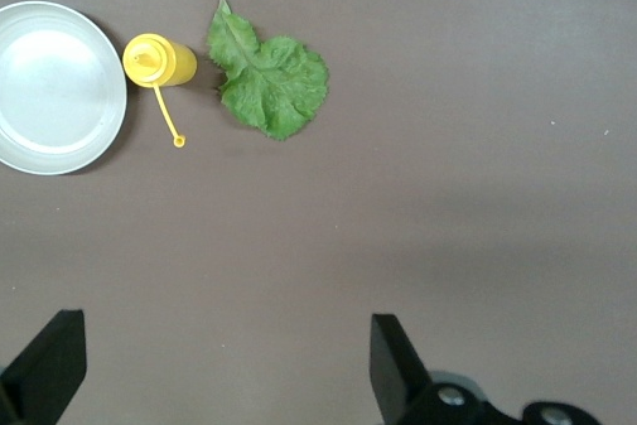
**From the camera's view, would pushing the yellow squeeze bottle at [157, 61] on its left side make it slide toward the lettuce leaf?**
Yes.

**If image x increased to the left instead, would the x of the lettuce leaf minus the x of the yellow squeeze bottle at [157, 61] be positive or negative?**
Negative.

